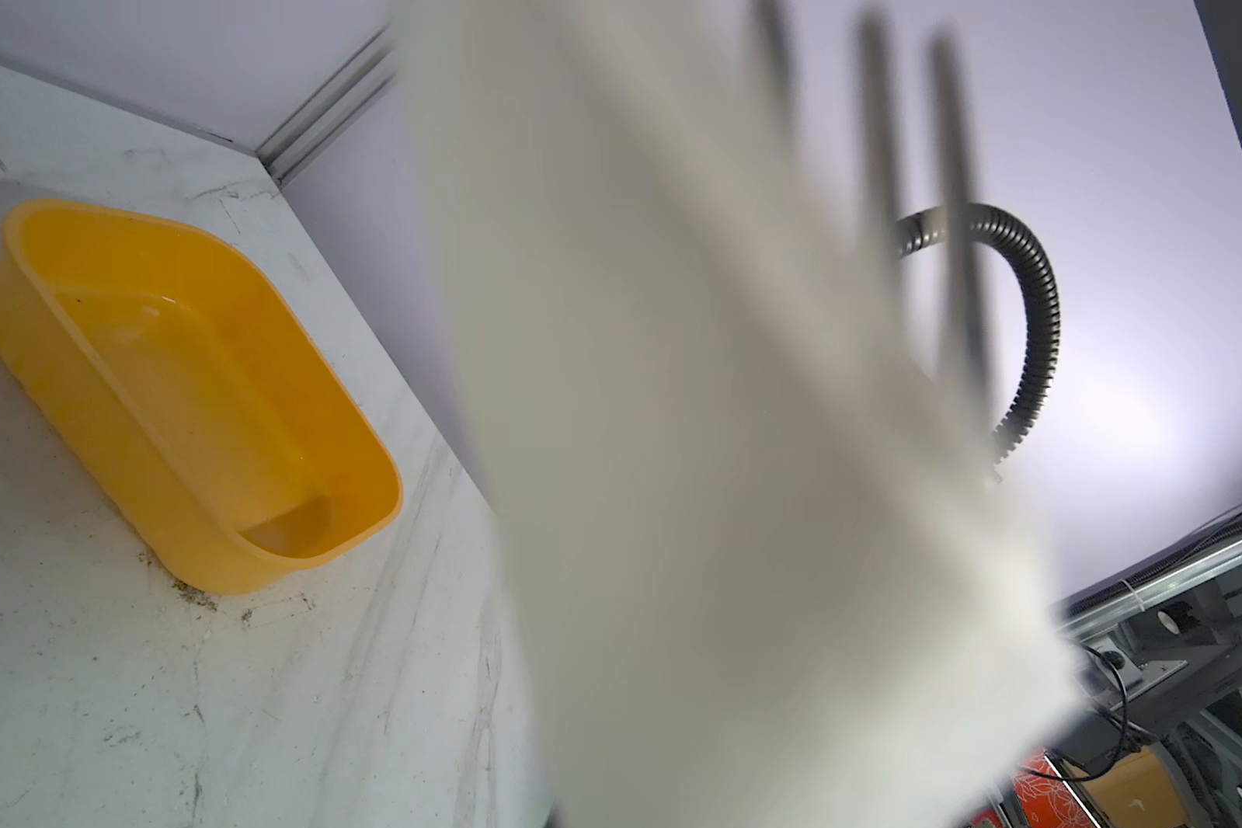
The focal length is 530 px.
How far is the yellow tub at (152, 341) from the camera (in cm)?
35.9
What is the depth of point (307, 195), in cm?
67.0
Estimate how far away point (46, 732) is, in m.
0.244
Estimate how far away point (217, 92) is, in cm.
54.3
